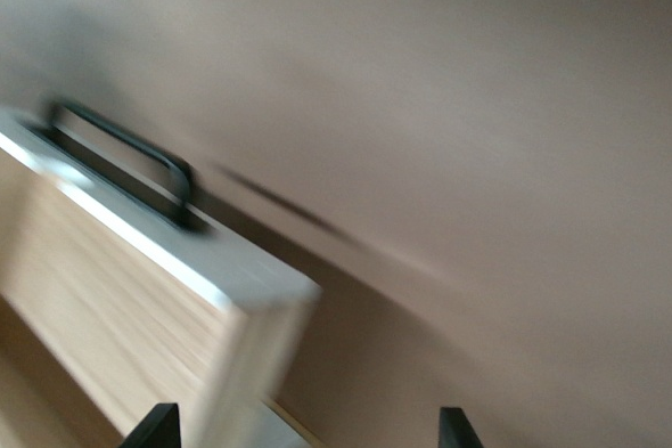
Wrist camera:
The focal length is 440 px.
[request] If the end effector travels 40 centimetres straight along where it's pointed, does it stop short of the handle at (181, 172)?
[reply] no
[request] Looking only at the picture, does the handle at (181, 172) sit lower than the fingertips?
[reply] No.
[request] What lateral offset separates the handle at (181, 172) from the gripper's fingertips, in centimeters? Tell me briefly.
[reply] Approximately 10.4 centimetres to the left.
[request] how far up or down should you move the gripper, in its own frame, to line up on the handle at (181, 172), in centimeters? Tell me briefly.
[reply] Around 10.1 centimetres up, I think.
